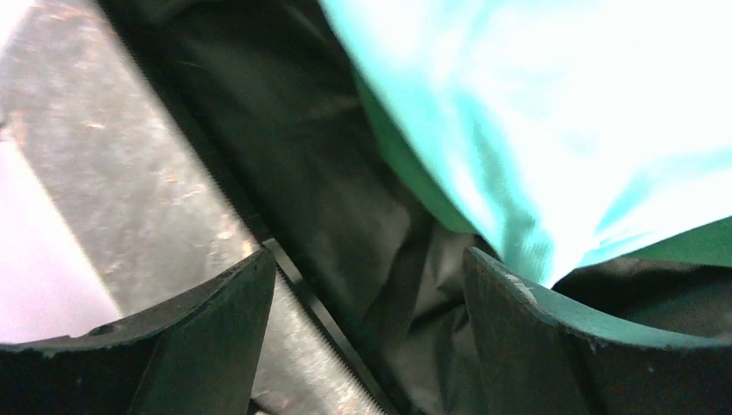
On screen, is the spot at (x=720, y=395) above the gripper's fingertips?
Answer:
no
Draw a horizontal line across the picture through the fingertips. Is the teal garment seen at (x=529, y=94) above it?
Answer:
yes
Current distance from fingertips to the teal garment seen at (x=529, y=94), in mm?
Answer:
90 millimeters
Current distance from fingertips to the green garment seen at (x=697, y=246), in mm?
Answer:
134 millimeters
